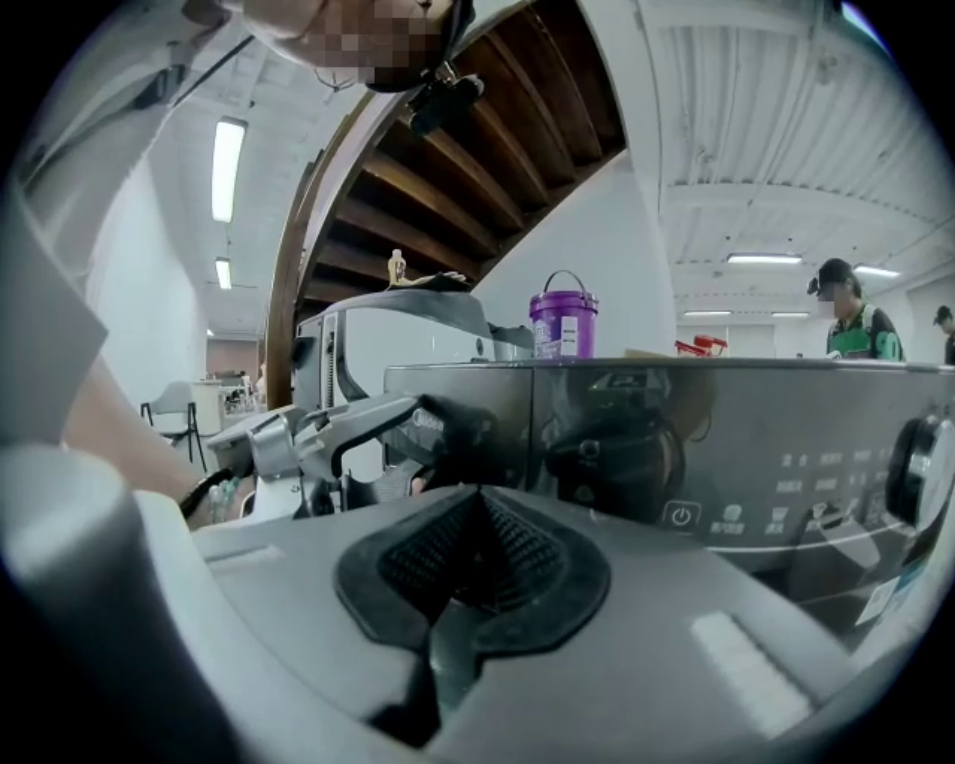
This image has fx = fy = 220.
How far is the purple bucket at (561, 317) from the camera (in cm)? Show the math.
Actual size ≈ 15.2 cm
Edge pixels: (530, 314), (596, 314)
Size in pixels = 596 − 530 = 66 px
Depth = focal length × actual size / size in pixels = 220 × 15.2 / 66 = 50.7 cm
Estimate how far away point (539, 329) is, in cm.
50.8
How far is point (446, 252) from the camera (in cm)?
152.4
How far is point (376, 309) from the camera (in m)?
0.514
